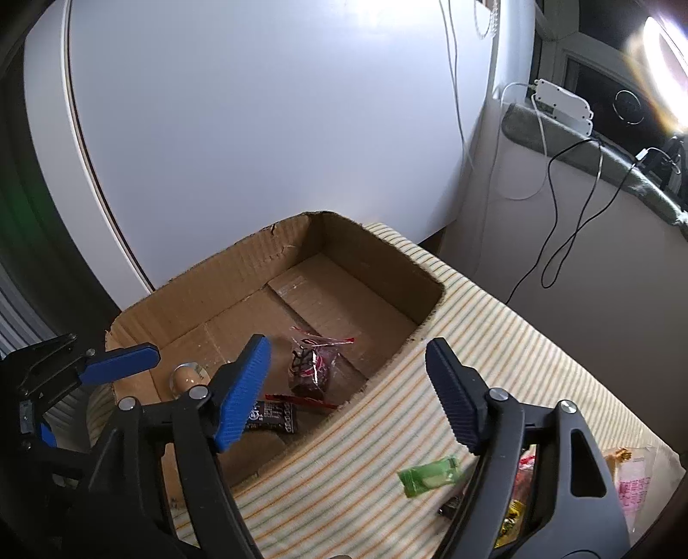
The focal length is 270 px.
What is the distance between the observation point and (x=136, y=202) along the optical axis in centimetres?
16.3

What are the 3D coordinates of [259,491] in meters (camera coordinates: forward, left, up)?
(0.138, 0.062, -0.160)

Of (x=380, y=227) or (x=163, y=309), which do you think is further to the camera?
(x=380, y=227)

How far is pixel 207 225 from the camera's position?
0.23 metres

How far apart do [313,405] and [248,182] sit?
20.2 cm

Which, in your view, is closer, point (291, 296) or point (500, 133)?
point (291, 296)

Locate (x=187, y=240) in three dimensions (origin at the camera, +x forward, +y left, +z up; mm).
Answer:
(218, 148, 30)

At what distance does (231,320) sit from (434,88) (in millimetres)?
407

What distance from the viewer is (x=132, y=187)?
0.15m

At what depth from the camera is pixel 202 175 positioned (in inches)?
7.65

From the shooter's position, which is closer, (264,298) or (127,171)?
(127,171)

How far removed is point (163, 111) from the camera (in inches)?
5.40

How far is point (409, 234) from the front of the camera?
1.623ft

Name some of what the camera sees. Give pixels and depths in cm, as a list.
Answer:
- green packet (429, 475): 14.6 cm
- striped tabletop (494, 344): 22.9 cm

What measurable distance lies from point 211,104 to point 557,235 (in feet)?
1.95

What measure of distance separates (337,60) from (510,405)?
294mm

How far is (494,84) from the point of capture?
1.209 ft

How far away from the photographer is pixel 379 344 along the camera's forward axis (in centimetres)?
23.0
